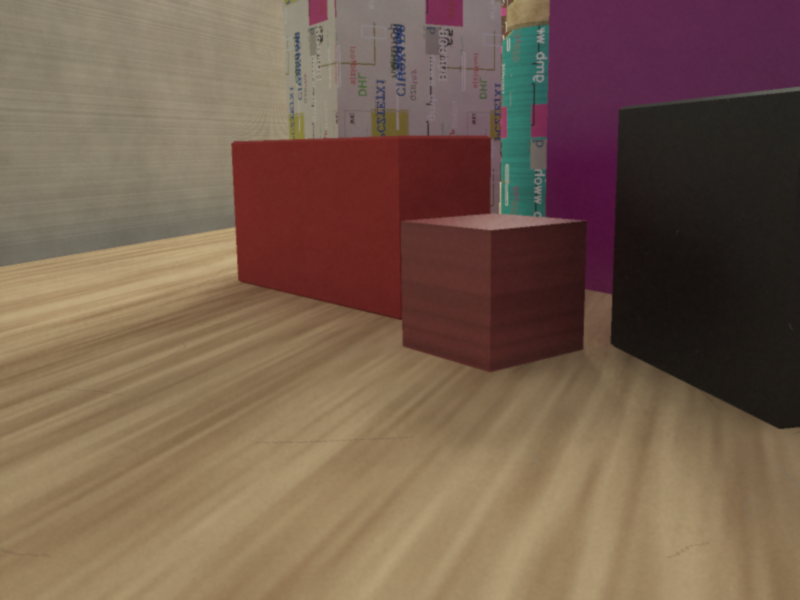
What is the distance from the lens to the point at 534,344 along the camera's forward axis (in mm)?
217

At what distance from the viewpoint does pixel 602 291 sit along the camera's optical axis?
31.9 cm

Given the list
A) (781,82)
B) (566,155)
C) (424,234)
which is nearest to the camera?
(424,234)

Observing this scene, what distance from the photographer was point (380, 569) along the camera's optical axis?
0.365ft

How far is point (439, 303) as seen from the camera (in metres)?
0.22

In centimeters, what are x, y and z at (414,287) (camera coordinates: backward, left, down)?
(-22.8, -0.4, -0.4)

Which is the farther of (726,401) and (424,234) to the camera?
(424,234)

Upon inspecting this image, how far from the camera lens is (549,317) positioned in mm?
219

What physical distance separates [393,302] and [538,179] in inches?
8.04

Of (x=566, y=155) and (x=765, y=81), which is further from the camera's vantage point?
(x=566, y=155)

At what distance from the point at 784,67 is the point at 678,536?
18.1cm

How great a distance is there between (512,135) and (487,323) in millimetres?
272

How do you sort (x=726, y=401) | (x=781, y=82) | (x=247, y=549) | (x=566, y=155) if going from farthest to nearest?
1. (x=566, y=155)
2. (x=781, y=82)
3. (x=726, y=401)
4. (x=247, y=549)

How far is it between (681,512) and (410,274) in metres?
0.12

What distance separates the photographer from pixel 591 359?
0.22m

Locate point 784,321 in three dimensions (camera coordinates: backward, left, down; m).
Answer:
(-0.159, -0.076, 0.004)

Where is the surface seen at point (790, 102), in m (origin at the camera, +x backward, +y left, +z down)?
(-0.154, -0.074, -0.038)

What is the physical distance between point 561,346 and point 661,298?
3.2 centimetres

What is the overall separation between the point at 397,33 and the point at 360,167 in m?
0.14

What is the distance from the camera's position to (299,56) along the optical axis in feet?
1.33

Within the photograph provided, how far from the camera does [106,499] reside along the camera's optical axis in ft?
0.44

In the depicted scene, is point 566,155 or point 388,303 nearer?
point 388,303

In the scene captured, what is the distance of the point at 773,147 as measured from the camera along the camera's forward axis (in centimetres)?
16.0
